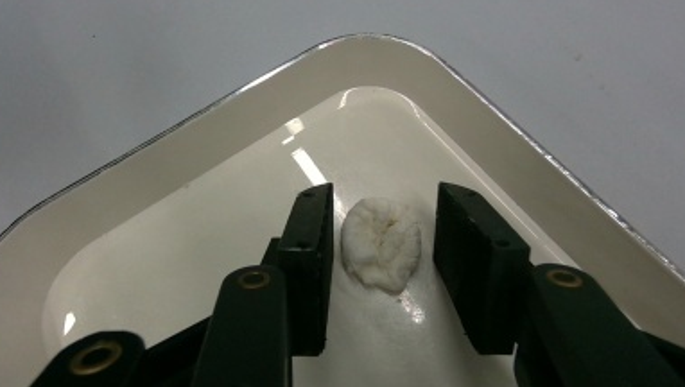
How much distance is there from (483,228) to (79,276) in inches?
4.54

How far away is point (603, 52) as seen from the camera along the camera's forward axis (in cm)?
13.7

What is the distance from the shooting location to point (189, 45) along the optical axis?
0.517ft

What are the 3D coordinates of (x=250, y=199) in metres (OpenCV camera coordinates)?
(-0.029, 0.002, 0.123)

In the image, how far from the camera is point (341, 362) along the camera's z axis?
0.327 ft

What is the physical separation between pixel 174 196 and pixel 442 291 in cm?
8.7

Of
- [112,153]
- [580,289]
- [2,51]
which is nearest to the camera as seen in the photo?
[580,289]

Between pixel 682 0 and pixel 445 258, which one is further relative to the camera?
pixel 682 0

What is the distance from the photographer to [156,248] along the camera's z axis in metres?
0.12

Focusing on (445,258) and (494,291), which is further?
(445,258)

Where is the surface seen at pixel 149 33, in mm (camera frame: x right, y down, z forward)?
(-80, -67, 163)

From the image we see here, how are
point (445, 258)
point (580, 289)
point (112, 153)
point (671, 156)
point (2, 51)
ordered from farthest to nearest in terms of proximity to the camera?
1. point (2, 51)
2. point (112, 153)
3. point (671, 156)
4. point (445, 258)
5. point (580, 289)

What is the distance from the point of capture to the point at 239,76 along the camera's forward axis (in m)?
0.15

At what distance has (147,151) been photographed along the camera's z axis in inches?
4.53

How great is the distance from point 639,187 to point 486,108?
0.05 meters

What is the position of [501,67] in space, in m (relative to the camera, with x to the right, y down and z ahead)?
(0.057, -0.046, 0.138)

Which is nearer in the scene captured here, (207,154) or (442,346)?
(442,346)

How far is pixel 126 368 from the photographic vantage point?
0.05m

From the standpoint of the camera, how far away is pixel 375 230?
105mm

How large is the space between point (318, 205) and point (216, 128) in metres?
0.06

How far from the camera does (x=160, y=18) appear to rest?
166mm

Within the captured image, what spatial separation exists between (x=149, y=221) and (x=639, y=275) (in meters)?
0.14

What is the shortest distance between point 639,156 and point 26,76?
0.23 metres
